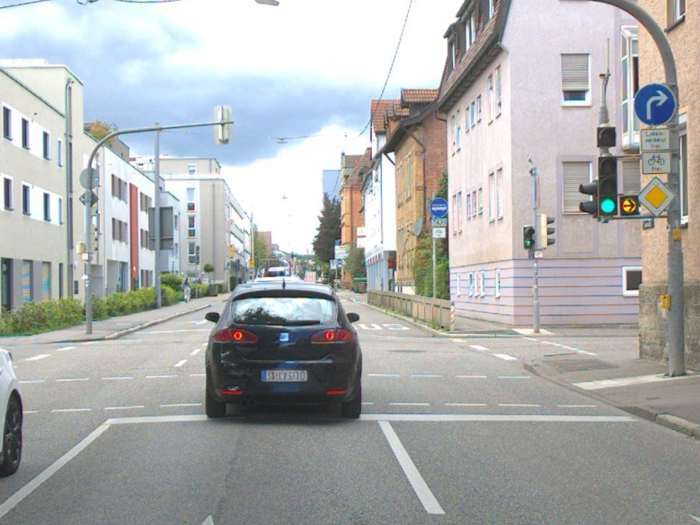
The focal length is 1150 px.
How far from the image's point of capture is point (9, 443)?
9.29 meters

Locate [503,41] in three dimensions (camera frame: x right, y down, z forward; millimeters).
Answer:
(4239, -5813, 32023)

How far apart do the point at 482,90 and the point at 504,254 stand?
597cm

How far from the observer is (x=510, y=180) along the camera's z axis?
106ft

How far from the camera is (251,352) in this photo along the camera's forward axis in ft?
39.0

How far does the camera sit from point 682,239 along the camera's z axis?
58.5 ft

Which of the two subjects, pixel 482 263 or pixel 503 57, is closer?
pixel 503 57

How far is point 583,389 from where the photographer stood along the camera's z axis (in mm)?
16118

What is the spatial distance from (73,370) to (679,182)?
1058 cm

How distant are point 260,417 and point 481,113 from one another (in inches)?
1031

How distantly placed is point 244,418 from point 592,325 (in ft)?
68.6

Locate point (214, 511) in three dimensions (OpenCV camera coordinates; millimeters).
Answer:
(-889, 1565, 7587)

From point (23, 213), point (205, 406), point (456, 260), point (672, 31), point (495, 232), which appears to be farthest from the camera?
point (23, 213)

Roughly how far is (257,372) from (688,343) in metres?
8.23

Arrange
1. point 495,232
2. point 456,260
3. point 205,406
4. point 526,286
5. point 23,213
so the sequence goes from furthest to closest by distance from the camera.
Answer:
1. point 23,213
2. point 456,260
3. point 495,232
4. point 526,286
5. point 205,406

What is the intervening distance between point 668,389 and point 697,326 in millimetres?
2315

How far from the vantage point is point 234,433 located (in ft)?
37.3

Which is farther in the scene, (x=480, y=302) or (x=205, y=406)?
(x=480, y=302)

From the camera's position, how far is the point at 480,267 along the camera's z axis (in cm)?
3780

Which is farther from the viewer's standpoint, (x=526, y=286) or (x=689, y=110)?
(x=526, y=286)

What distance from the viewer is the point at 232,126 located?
3301 centimetres

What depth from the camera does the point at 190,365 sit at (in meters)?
20.4

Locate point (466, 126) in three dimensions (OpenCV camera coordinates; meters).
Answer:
(4.05, -4.53, 40.31)
